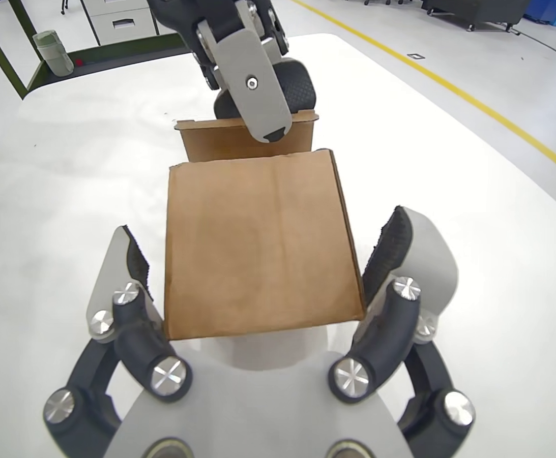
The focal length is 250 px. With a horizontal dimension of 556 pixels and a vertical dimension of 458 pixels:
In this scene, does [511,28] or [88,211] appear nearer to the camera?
[88,211]

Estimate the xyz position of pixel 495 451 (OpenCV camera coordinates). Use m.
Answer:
(0.122, 0.126, 0.129)

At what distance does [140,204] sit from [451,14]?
5.151 metres

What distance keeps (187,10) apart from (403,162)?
0.243 meters

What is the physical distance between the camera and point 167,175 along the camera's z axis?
0.251 metres

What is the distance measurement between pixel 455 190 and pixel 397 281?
21.3 cm

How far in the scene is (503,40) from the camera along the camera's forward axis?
2.702m

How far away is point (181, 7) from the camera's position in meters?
0.081

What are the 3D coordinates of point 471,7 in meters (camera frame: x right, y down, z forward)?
(2.513, -2.841, 2.693)

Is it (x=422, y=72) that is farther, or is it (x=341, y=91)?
(x=422, y=72)

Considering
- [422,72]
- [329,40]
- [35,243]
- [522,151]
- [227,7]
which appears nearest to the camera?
[227,7]

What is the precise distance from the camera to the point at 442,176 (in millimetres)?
245

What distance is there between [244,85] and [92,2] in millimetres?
1818

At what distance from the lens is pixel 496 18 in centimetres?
281.3

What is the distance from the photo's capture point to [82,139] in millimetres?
290

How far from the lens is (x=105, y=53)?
0.858 m

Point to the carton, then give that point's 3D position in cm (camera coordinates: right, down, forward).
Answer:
(258,277), at (-0.8, 1.9, 9.6)

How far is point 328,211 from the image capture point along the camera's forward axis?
11.0 cm
